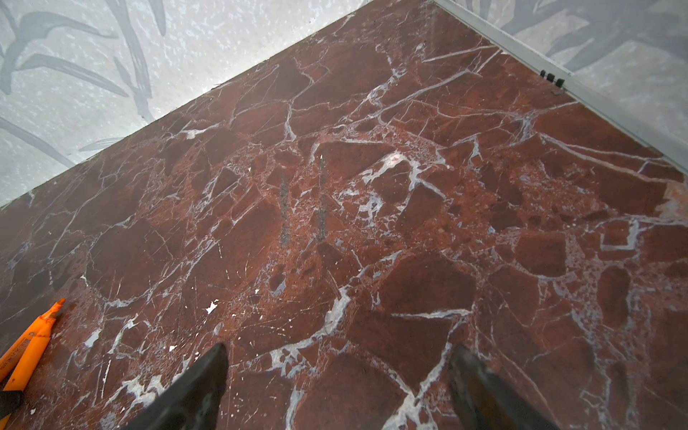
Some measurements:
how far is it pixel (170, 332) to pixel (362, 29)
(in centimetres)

47.4 centimetres.

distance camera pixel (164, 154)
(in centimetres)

40.2 centimetres.

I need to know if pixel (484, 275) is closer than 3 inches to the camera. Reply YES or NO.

NO.

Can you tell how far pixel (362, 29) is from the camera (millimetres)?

395 millimetres.

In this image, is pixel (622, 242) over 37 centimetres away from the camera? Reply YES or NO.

NO.

